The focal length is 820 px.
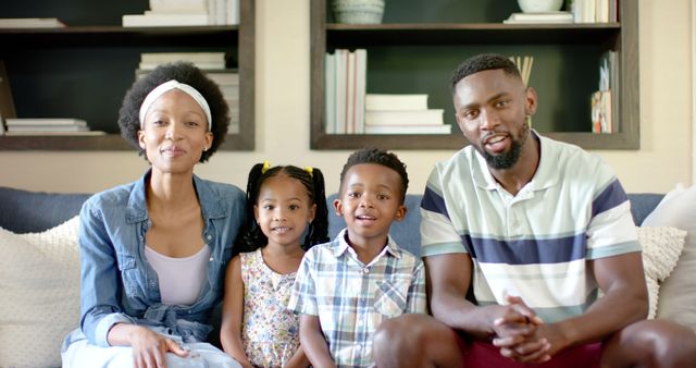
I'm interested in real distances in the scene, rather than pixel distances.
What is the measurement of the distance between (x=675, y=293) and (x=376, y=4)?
145 centimetres

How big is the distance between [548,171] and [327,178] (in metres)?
1.20

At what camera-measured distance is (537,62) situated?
3.17 meters

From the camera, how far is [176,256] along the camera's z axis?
81.1 inches

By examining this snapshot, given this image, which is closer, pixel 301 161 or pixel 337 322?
pixel 337 322

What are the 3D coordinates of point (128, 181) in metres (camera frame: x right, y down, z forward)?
(-0.81, -0.01, 3.03)

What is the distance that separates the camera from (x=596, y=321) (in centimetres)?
167

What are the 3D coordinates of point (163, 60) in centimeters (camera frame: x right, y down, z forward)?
(-68, -45, 301)

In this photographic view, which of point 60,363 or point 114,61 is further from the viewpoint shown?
point 114,61

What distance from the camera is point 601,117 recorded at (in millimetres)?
2965

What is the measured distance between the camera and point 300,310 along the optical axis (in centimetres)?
199

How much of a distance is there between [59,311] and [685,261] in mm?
1671

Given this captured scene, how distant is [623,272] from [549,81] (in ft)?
5.07

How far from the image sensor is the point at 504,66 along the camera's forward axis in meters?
1.89

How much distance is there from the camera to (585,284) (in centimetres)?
183

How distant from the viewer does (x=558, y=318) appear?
1815 millimetres

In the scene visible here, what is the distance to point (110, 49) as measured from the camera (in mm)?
3268

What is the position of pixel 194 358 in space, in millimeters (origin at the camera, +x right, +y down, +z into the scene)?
(-345, 391, 1835)

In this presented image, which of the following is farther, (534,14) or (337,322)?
(534,14)

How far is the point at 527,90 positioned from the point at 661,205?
26.3 inches

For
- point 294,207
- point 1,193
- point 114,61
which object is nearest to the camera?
point 294,207

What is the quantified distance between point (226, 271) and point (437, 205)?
584 millimetres

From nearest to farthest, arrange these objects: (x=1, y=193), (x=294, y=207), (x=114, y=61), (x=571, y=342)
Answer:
(x=571, y=342)
(x=294, y=207)
(x=1, y=193)
(x=114, y=61)
